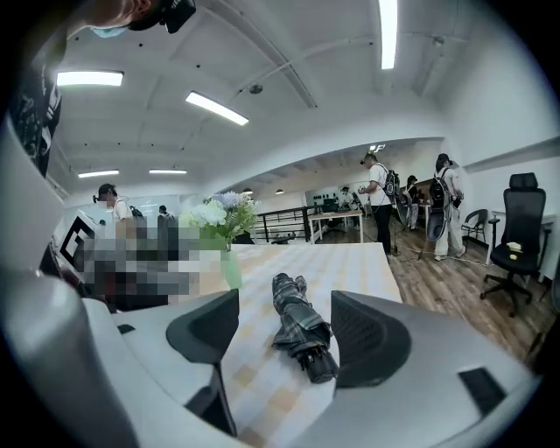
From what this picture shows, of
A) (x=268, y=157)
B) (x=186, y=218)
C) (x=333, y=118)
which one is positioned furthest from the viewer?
(x=268, y=157)

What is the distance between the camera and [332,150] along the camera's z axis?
9.312 ft

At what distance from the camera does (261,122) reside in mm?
3415

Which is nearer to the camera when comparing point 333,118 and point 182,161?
point 333,118

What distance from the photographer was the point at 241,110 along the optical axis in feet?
9.294

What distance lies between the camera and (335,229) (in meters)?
4.865

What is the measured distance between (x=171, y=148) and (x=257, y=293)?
585.0 cm

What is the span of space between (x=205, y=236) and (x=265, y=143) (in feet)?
14.059

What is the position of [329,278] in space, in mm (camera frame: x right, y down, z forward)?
(163, 177, 416)

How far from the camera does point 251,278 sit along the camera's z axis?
1.652ft

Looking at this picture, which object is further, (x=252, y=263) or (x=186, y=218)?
(x=252, y=263)

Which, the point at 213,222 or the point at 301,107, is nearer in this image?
the point at 213,222

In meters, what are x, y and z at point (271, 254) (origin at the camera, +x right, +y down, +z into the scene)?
(-0.056, 0.165, 0.772)

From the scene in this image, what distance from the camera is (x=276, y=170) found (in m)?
3.916

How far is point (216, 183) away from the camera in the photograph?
17.176 ft

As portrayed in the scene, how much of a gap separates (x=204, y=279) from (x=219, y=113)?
2.766 metres

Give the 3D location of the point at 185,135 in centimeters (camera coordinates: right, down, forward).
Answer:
(-311.2, -295.9, 322.9)

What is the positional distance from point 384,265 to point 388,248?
2.491 meters

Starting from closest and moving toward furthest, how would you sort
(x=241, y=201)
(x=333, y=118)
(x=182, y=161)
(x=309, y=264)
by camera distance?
1. (x=241, y=201)
2. (x=309, y=264)
3. (x=333, y=118)
4. (x=182, y=161)

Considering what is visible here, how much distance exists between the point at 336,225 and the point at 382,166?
294.3 centimetres

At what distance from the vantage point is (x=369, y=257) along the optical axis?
49.9 cm

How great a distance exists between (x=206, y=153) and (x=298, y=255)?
229.95 inches

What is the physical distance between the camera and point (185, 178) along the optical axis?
4.924 meters
